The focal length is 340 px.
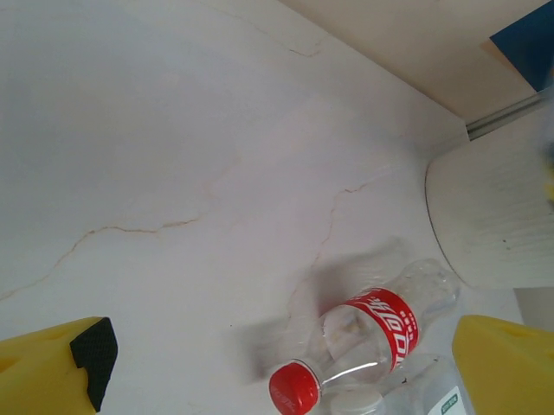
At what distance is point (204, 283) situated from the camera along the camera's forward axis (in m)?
0.233

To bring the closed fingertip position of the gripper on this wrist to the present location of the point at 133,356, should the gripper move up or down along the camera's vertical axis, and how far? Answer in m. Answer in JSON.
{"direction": "down", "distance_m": 0.050}

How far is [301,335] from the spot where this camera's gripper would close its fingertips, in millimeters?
193

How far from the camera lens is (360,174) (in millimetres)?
397

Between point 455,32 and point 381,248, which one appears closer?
point 381,248

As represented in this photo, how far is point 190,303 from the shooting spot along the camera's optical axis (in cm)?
22.2

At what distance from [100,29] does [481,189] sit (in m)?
0.432

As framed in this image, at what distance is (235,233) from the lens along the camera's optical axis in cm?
26.1

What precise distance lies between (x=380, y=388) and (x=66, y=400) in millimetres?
266

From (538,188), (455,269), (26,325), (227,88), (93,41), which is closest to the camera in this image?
(26,325)

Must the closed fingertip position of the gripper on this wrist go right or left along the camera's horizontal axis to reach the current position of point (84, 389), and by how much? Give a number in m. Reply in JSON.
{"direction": "left", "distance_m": 0.048}

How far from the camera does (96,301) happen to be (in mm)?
188

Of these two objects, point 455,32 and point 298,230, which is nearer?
point 298,230

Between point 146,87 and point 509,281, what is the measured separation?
48.5 centimetres

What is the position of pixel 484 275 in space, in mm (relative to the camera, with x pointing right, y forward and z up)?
(278, 454, -92)

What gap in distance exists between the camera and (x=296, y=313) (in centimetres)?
27.6

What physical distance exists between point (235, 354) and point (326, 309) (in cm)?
10.0

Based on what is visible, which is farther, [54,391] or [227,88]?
[227,88]

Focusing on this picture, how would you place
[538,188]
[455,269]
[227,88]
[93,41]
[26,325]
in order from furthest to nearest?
[455,269], [538,188], [227,88], [93,41], [26,325]

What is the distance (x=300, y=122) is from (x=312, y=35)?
143mm

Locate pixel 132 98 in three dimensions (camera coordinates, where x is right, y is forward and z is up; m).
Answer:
(-0.102, 0.237, 0.076)

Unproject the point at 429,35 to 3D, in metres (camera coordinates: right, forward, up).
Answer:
(0.219, 0.484, 0.246)

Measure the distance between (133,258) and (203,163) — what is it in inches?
3.52

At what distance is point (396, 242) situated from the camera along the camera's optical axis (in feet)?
1.330

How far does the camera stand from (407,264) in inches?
15.96

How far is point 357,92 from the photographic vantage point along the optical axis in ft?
1.472

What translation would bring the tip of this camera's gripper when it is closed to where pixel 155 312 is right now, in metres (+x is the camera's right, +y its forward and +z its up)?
(-0.076, 0.113, -0.029)
